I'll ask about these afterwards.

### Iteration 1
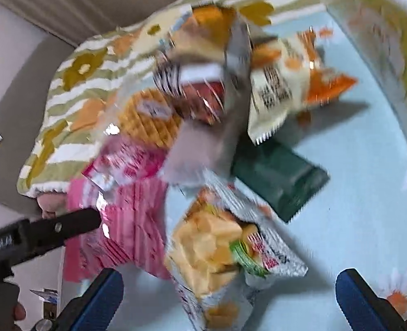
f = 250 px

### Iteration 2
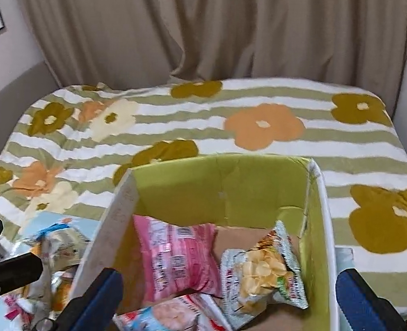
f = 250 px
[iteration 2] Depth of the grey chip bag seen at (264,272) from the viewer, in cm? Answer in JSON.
{"value_cm": 24.4}
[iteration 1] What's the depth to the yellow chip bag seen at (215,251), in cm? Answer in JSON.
{"value_cm": 14.0}
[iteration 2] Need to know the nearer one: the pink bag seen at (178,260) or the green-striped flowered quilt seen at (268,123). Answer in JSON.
{"value": "pink bag"}
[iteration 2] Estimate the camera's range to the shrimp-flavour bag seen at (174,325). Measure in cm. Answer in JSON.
{"value_cm": 21.1}
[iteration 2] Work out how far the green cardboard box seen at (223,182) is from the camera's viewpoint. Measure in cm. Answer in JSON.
{"value_cm": 34.5}
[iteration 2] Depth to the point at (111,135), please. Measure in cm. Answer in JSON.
{"value_cm": 106.8}
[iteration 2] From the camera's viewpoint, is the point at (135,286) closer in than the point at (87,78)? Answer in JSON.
{"value": true}
